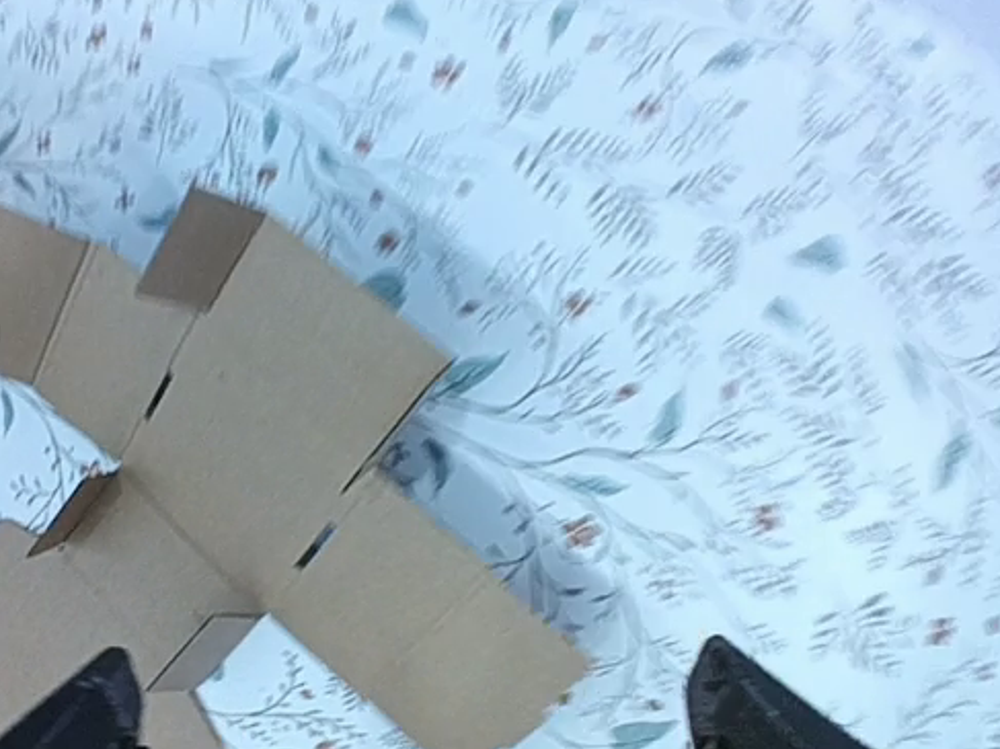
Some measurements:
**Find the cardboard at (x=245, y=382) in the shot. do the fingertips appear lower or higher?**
lower

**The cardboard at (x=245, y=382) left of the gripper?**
yes

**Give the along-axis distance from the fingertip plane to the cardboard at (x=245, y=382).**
20.3 cm

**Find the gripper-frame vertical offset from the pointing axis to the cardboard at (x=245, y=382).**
down by 6.1 cm

